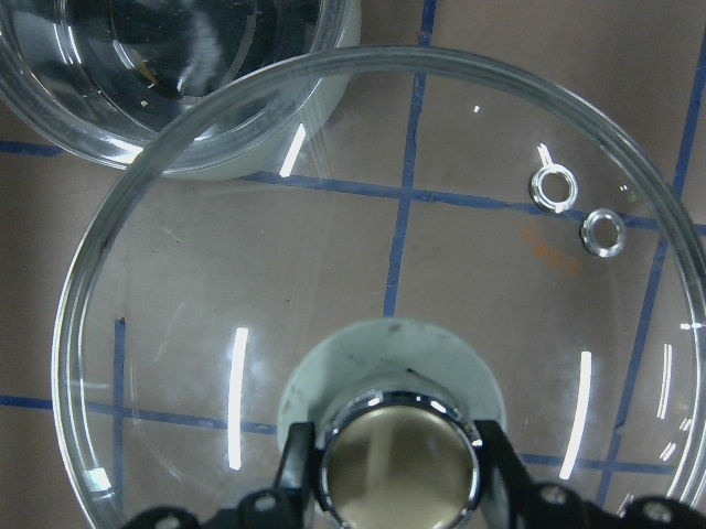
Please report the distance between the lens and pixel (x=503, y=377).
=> 476 mm.
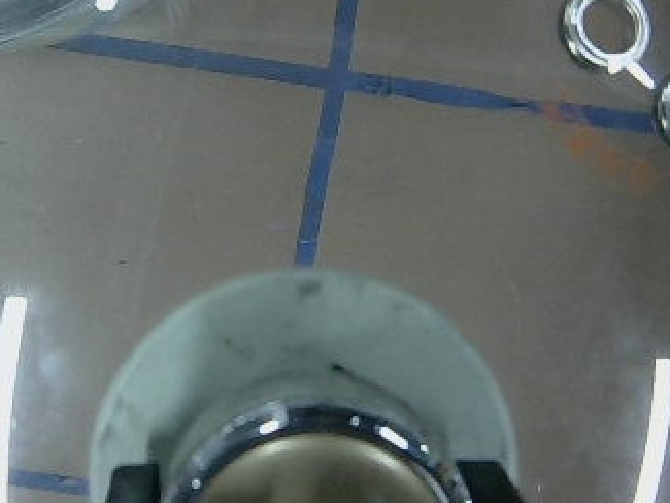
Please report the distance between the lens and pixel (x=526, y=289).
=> 494 mm.
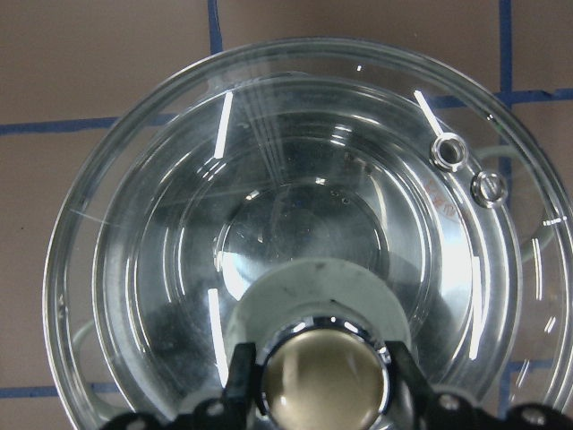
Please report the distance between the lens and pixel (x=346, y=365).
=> 131 mm.
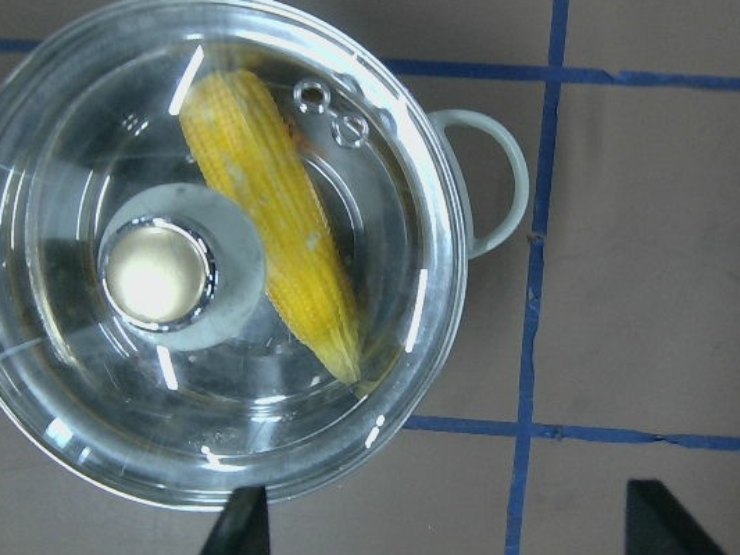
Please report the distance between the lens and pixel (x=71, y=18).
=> 428 mm.
